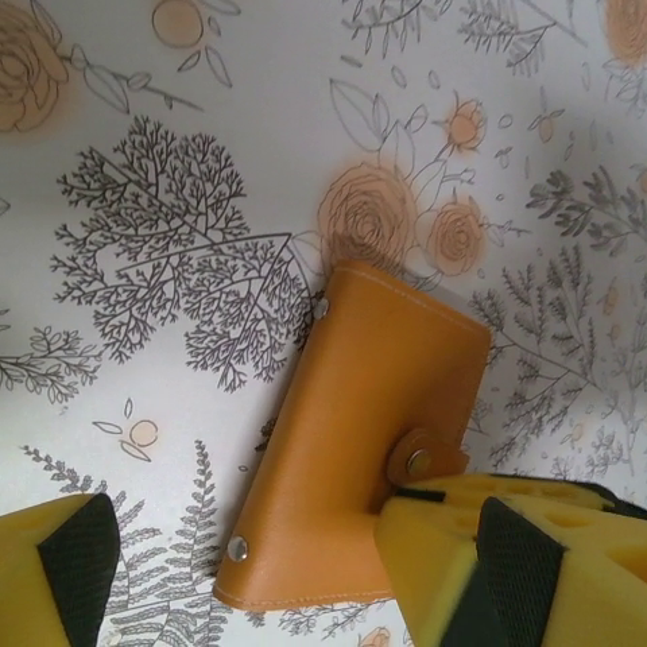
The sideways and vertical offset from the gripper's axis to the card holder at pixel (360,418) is 1.5 cm to the right and 2.3 cm down.
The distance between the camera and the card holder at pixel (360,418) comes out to 15.9 cm.
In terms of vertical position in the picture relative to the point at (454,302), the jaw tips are further down.
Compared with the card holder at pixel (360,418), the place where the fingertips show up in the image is lower.
